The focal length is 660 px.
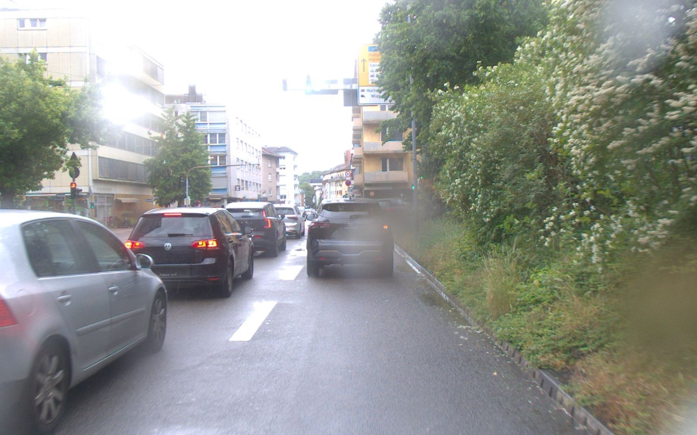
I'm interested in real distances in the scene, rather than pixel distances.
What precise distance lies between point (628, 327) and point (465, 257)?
677 centimetres

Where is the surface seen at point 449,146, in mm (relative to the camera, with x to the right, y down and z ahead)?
(1763, -1174, 11471)

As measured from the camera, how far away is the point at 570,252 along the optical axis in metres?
8.07

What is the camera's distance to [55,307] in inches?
167

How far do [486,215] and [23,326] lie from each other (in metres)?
7.67

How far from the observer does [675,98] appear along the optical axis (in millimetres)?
5140

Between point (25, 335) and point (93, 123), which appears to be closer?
point (25, 335)

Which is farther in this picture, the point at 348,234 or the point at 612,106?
the point at 348,234

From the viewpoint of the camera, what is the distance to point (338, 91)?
34037 millimetres

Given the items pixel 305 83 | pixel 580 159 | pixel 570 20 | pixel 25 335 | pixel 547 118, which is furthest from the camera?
pixel 305 83

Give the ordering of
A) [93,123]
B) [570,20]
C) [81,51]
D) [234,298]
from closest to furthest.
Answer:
1. [570,20]
2. [234,298]
3. [93,123]
4. [81,51]

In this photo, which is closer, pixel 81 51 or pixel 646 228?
pixel 646 228

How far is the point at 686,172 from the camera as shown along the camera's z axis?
5381mm

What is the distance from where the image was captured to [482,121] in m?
11.1

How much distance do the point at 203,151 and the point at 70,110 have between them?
46.0m

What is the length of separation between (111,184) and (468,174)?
60.8 m

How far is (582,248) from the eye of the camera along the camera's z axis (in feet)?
23.4

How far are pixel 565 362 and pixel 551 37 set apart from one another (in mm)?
3458

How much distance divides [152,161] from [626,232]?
70.0 metres

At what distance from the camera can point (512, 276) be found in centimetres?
866

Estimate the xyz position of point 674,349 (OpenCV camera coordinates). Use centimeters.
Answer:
(219, 85, 445)

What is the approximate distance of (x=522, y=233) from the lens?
8509 mm

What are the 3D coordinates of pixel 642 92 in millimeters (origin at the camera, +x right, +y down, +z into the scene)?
(2410, -975, 5362)
